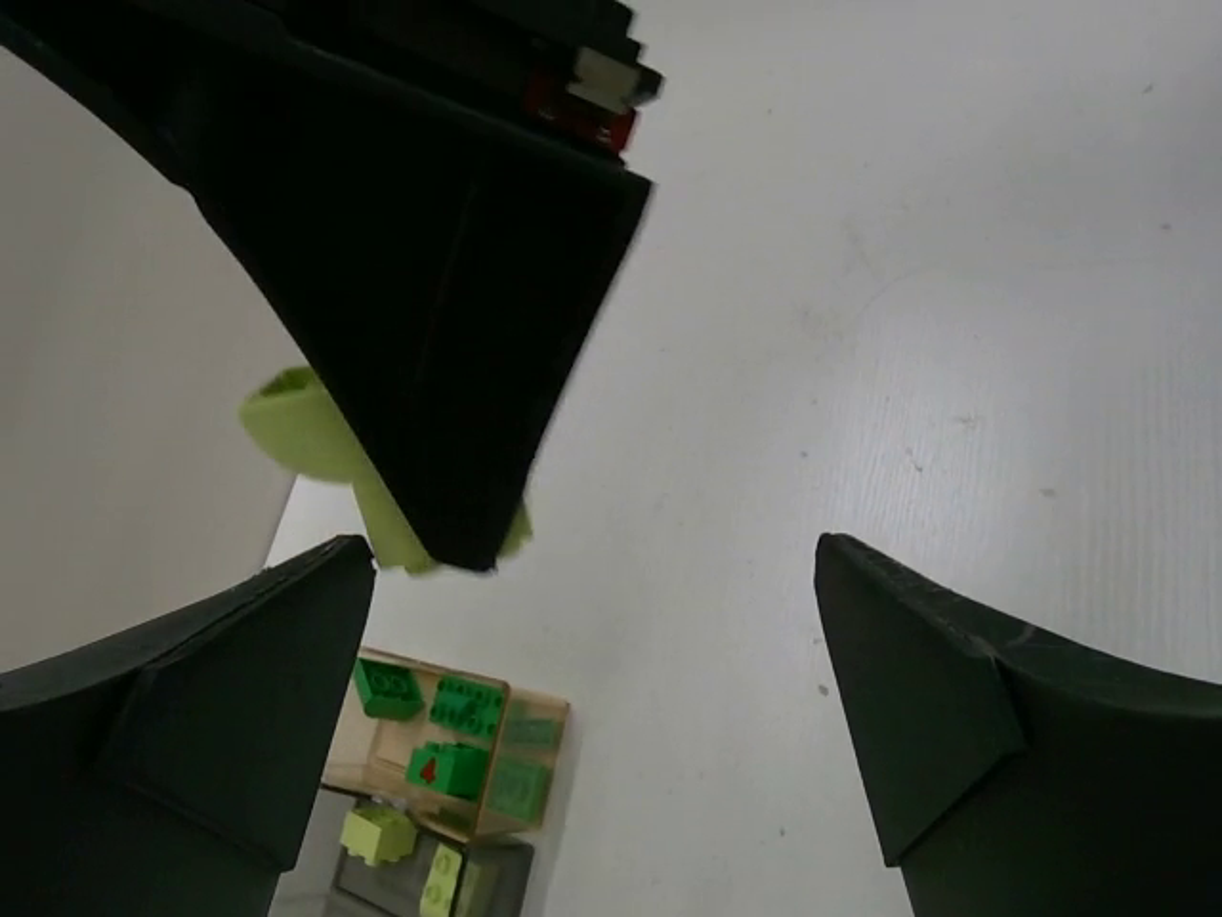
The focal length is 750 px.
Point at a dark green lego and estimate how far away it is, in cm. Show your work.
Pixel: (388, 688)
Edges: (388, 663), (388, 719)
Size in pixels = 719 - 663 = 56 px
Actual size ≈ 3.5 cm
Depth = focal length · actual size / size in pixels = 750 · 3.5 / 56 = 46.9 cm
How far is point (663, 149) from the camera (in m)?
0.574
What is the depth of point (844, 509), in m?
0.402
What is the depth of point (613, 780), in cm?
41.3
